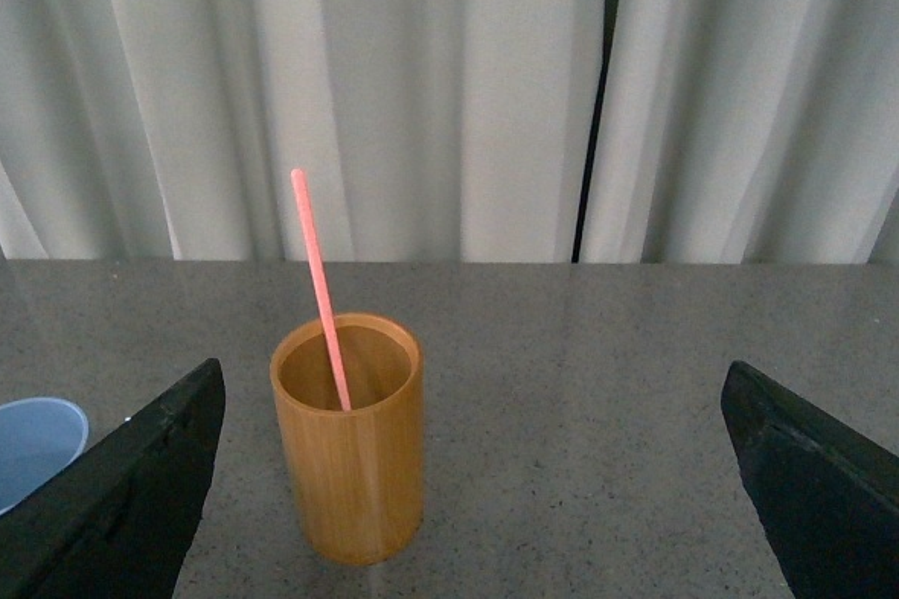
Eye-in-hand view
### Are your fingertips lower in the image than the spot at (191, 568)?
No.

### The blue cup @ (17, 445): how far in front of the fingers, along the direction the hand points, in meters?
Only counting the approach direction, the blue cup @ (17, 445) is forward of the fingertip plane by 0.155 meters.

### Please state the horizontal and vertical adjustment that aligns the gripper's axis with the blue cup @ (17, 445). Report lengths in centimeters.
Aligning the claw with the blue cup @ (17, 445) in the gripper's own frame takes 22.8 centimeters left and 19.6 centimeters down.

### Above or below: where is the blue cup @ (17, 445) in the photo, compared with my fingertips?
The blue cup @ (17, 445) appears below the fingertips in the photo.

